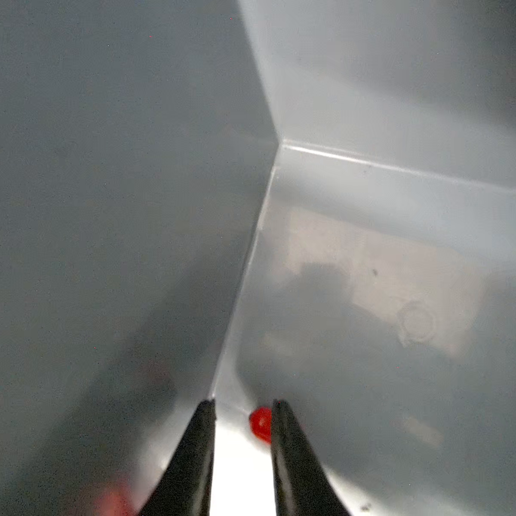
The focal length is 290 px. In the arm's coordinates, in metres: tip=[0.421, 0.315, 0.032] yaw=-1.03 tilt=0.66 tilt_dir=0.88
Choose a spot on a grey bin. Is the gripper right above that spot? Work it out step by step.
Grey bin: at (339, 207)
Spot straight below the gripper: (255, 405)
Offset right in the image ≈ 0.032 m
Offset up in the image ≈ 0.068 m
Image right, in the arm's axes = (cos(yaw), sin(yaw)) = (cos(-1.03), sin(-1.03)) = (0.515, -0.857)
Image up, in the arm's axes = (-sin(yaw), cos(yaw)) = (0.857, 0.515)
Move = offset right · image right + offset up · image up = 0.032 · (0.515, -0.857) + 0.068 · (0.857, 0.515) = (0.075, 0.008) m
Target = tip + move = (0.421, 0.315) + (0.075, 0.008) = (0.496, 0.323) m
Length of the move = √(0.075² + 0.008²) = 0.075 m
Lined up (within 0.02 m)? 0.075 ≥ 0.02, so no
